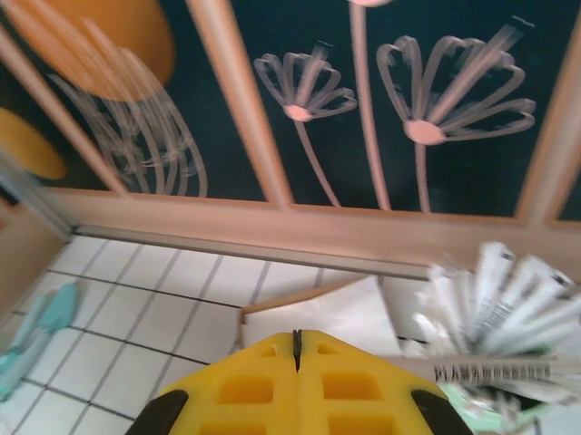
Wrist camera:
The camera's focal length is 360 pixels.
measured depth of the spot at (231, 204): 0.623 m
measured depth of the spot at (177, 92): 0.471 m
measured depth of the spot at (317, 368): 0.071 m
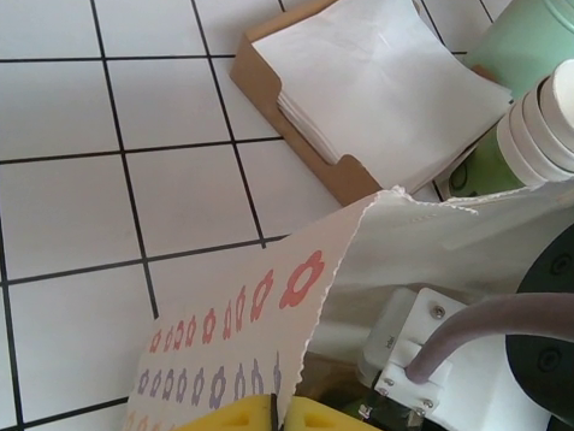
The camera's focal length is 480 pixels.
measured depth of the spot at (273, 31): 0.454 m
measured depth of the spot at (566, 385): 0.107 m
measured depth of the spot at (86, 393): 0.315 m
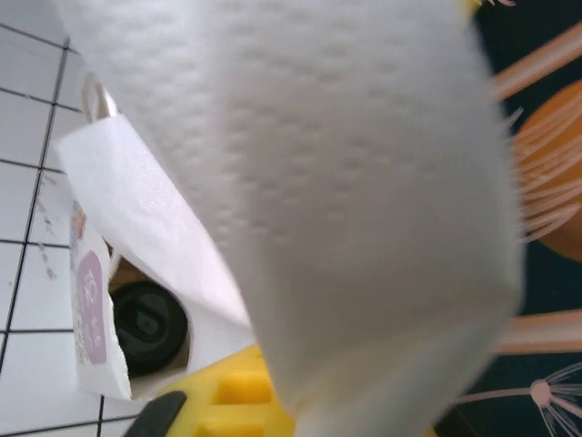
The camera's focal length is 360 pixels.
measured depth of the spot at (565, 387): 0.415 m
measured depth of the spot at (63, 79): 0.505 m
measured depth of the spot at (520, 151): 0.494 m
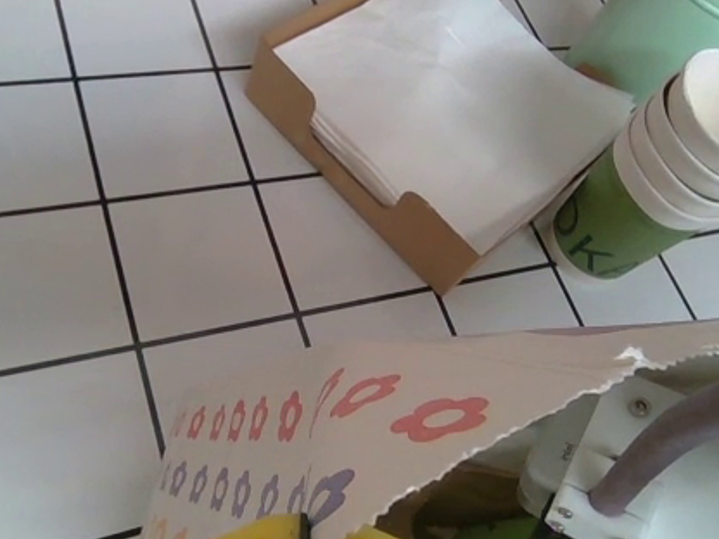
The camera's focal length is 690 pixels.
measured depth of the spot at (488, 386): 0.097 m
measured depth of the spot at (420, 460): 0.088 m
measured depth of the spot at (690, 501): 0.170 m
